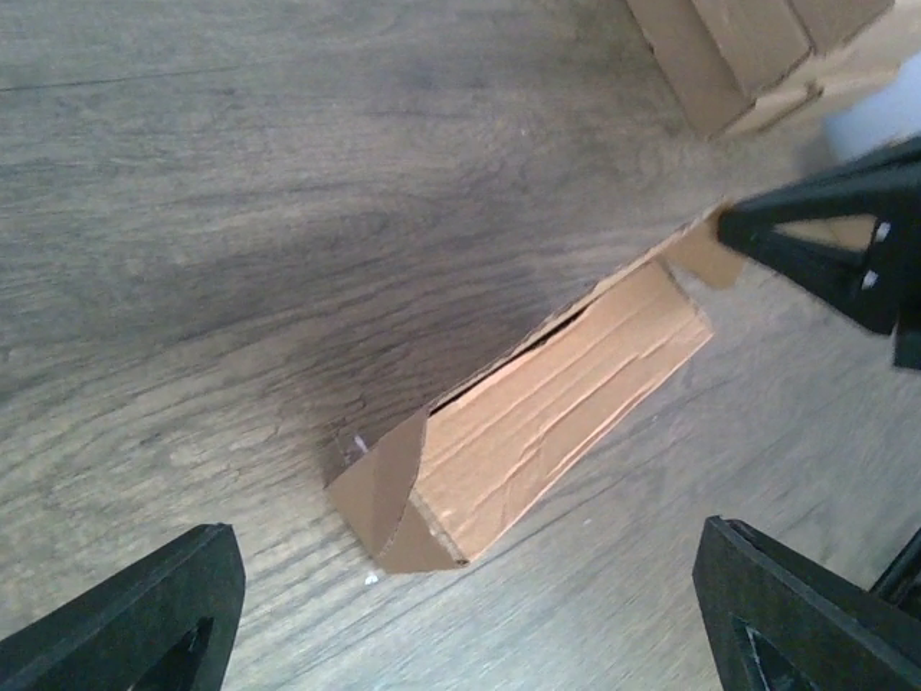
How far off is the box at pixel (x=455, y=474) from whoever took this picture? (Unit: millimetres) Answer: 197 mm.
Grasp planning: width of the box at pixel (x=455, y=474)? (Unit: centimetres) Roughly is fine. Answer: 5 cm.
